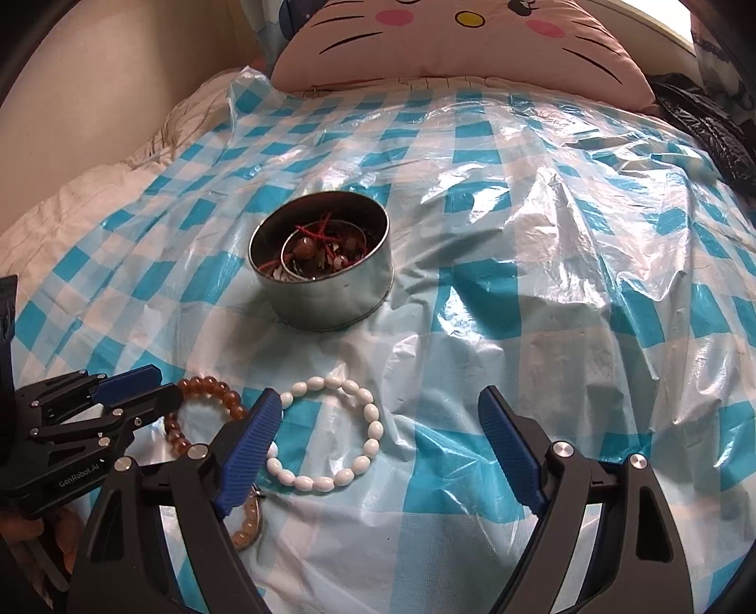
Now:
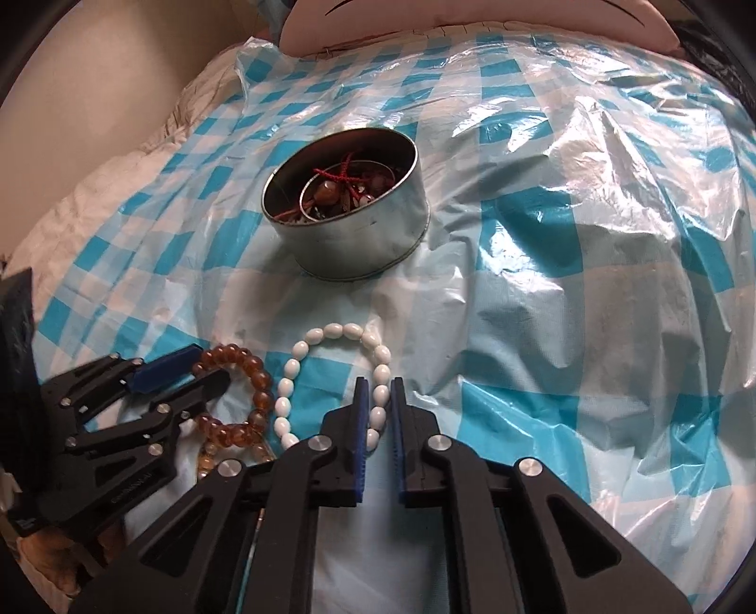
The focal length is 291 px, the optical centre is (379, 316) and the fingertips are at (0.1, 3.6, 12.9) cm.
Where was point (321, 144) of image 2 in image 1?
[303, 201]
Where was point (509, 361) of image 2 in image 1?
[454, 408]
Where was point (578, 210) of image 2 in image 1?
[523, 282]
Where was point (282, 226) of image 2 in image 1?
[266, 279]
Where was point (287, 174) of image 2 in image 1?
[270, 226]
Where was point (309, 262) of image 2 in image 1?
[286, 312]
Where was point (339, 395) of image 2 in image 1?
[310, 428]
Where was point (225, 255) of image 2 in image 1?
[205, 291]
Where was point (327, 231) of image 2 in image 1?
[306, 290]
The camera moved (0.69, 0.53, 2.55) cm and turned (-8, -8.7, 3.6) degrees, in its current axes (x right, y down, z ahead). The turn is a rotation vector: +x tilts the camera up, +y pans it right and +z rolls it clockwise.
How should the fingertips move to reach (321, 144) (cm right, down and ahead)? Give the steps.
Same point in image 1: (303, 201)
Lens distortion: too large to triangulate
Depth by eye ≈ 17.5 cm
Right of the camera ≈ -4.1 cm
Down from the camera ≈ -12.1 cm
Offset = (right, down, depth) - fingertips = (-4.1, -12.1, 17.5) - (0.1, 3.6, 12.9) = (-4.2, -15.7, 4.6) cm
Would the fingertips close on that exact spot? no
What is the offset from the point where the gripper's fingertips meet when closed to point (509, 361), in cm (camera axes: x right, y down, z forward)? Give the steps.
Same point in image 1: (454, 408)
Lens distortion: small
Without the rotation = (454, 408) rotated by (8, 8.7, -3.6) degrees = (505, 362)
Parallax in x = 505 - 509 = -4 px, too small to triangulate
Depth by eye ≈ 11.6 cm
Right of the camera ≈ 5.6 cm
Down from the camera ≈ 1.9 cm
Offset = (right, down, depth) - fingertips = (5.6, 1.9, 11.6) - (0.1, 3.6, 12.9) = (5.5, -1.7, -1.3) cm
Would the fingertips close on that exact spot? no
